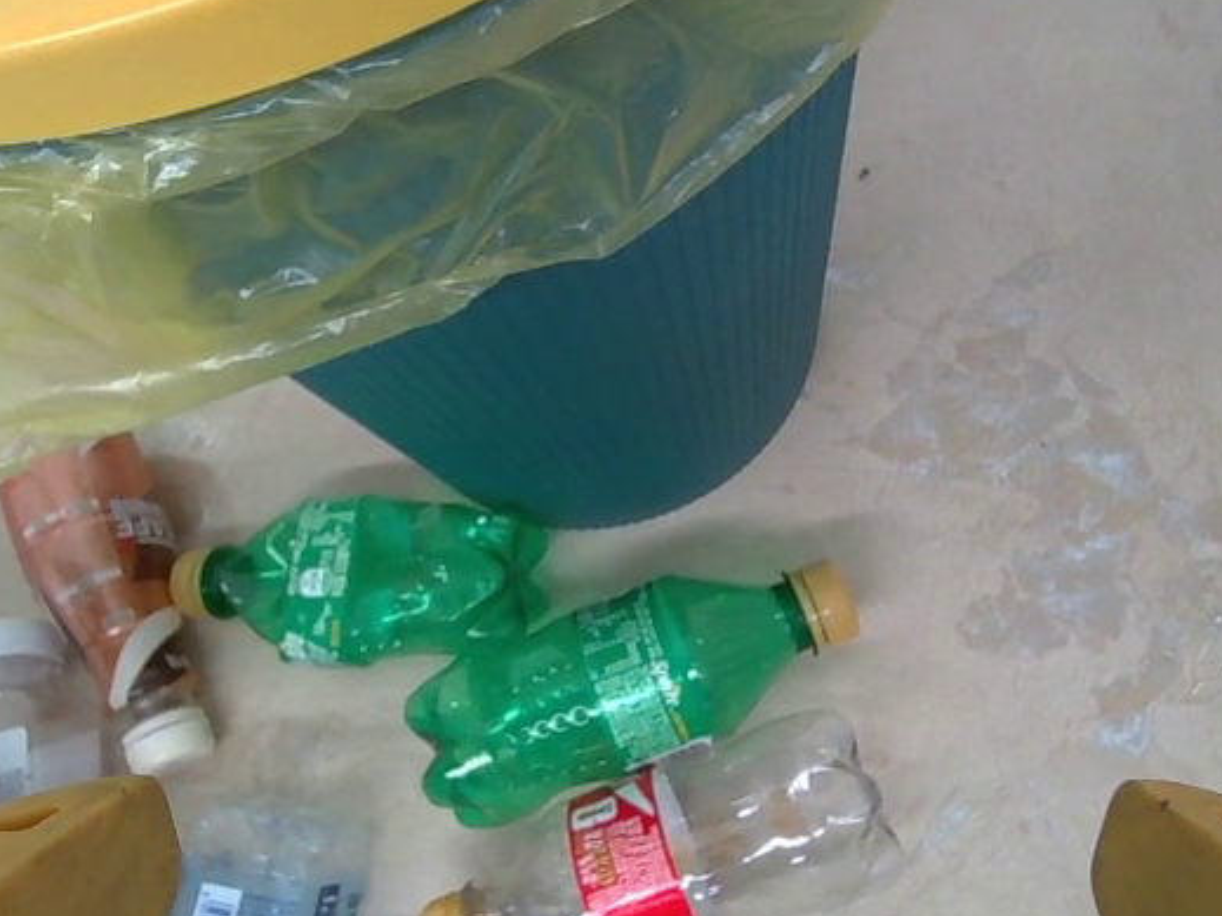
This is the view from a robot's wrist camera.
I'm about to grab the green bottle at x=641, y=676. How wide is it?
5.4 centimetres
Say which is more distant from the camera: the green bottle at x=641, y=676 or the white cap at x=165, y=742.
the white cap
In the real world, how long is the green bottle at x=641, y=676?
15.3 centimetres
